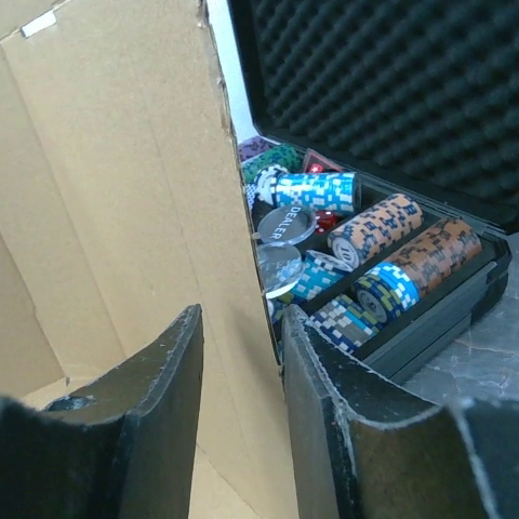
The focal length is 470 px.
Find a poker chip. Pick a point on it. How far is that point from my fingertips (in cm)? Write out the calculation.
Where the fingertips would meet: pixel (241, 313), depth ~ 15.0 cm
Poker chip: pixel (390, 221), depth ~ 35.7 cm
Forward = object depth - fingertip depth = 35.7 - 15.0 = 20.7 cm
Right of the fingertips ~ 11.2 cm
Down from the fingertips ~ -4.7 cm
Total distance = sqrt(forward**2 + right**2 + down**2) = sqrt(20.7**2 + 11.2**2 + (-4.7)**2) = 24.0 cm
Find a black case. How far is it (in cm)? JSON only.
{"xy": [422, 87], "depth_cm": 35.5}
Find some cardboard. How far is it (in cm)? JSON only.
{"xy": [21, 218], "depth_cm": 29.8}
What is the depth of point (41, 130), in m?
0.25
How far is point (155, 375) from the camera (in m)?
0.09
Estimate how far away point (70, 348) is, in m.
0.35
